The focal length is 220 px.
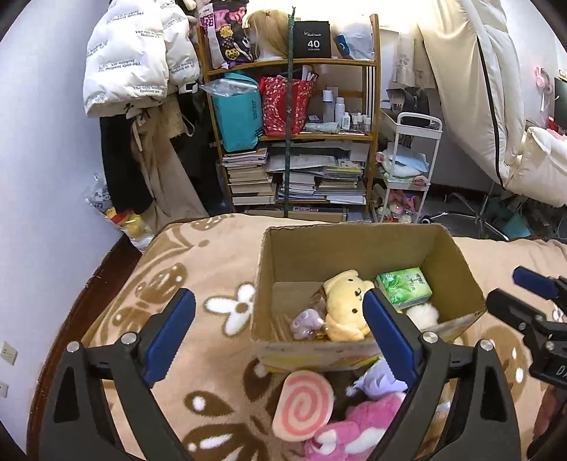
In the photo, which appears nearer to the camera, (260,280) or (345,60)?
(260,280)

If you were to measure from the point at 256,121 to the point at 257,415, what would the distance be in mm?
902

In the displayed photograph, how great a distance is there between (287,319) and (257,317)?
0.112 meters

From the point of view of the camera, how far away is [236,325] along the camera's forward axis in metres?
0.282

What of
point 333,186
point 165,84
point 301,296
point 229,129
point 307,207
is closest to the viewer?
point 301,296

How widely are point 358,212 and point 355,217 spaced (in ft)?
0.098

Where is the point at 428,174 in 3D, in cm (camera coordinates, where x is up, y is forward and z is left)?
(22.4, 74.9, -58.5)

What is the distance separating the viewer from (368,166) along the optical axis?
952 millimetres

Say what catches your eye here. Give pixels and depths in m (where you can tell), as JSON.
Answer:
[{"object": "cardboard box", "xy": [312, 246], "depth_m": 0.281}, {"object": "cluttered wooden shelf", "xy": [294, 137]}, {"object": "pink swirl cushion", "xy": [303, 405], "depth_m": 0.165}, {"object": "white puffer jacket", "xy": [133, 53]}, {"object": "brown flower-patterned blanket", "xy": [166, 283], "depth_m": 0.353}, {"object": "clear bag", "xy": [304, 321]}]

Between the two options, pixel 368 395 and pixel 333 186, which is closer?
pixel 368 395

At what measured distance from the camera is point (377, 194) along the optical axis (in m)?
1.060

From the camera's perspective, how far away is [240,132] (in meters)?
0.824

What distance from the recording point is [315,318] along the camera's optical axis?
0.251m

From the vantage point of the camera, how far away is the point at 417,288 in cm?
26.4

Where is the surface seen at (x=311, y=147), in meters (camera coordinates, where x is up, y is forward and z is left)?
(0.366, 0.936, -0.122)

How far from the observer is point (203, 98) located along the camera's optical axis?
35.06 inches

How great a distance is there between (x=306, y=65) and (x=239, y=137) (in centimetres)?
39.5

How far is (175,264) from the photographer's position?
0.388 m
